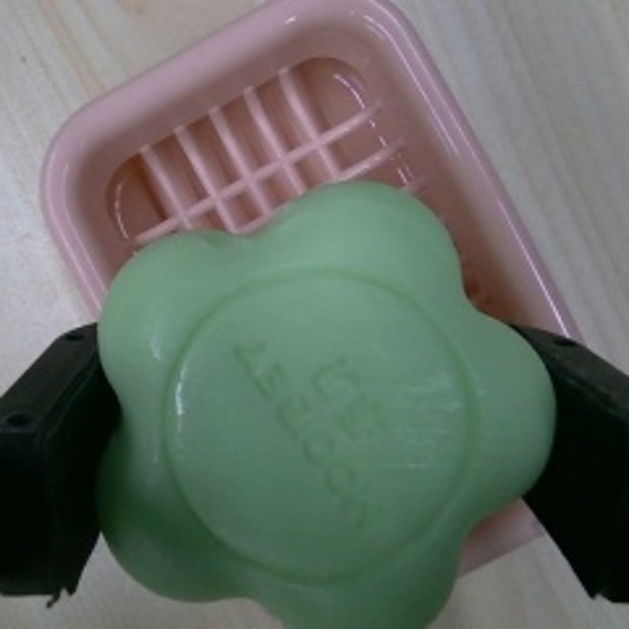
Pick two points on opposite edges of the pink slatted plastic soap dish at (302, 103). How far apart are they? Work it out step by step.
Physical size ~ 8.9 cm
Edges: (52, 148), (492, 168)
Size in pixels = sqrt((492 - 52)**2 + (168 - 148)**2) = 440 px
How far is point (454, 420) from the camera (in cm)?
6.7
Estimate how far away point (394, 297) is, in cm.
6.7
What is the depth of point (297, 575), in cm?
6.8
